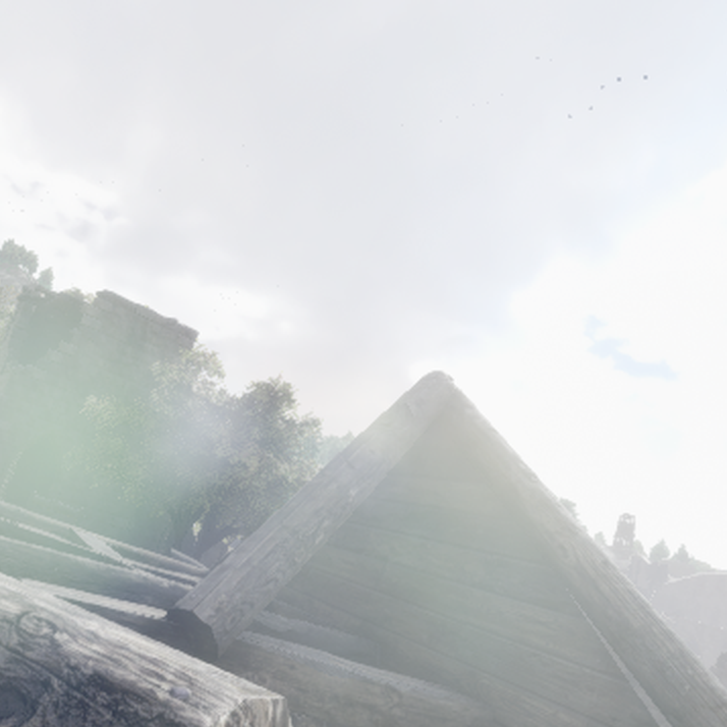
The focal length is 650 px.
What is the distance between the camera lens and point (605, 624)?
5.10 m

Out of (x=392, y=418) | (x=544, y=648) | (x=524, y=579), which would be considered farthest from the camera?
(x=392, y=418)

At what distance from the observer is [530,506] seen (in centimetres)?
614

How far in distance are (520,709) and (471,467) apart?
2513mm

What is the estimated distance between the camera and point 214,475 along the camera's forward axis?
55.9 ft

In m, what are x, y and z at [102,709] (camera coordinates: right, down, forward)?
(-0.41, 0.55, 0.96)

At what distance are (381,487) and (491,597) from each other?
2423 mm

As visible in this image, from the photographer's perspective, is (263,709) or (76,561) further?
(76,561)

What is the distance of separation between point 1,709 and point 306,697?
401 centimetres

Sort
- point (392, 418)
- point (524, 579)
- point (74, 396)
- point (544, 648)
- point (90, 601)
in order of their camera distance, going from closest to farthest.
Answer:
1. point (90, 601)
2. point (544, 648)
3. point (524, 579)
4. point (392, 418)
5. point (74, 396)

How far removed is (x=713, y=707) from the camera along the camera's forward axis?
14.1 ft

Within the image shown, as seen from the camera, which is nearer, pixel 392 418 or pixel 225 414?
pixel 392 418

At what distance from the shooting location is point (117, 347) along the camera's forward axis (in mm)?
24002

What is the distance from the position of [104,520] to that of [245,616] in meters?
21.4

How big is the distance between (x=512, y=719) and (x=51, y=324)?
27276mm

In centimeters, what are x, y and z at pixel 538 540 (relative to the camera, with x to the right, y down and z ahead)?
(154, 162, 593)

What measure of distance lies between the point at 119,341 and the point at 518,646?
21.5m

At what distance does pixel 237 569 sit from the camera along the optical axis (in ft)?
14.3

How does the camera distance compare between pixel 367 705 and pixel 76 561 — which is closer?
pixel 367 705

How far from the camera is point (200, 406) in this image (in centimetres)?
1738

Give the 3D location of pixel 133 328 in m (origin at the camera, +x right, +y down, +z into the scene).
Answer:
(-8.93, -1.22, 24.46)

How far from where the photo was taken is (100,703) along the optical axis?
0.96m

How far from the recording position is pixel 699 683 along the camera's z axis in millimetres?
4462
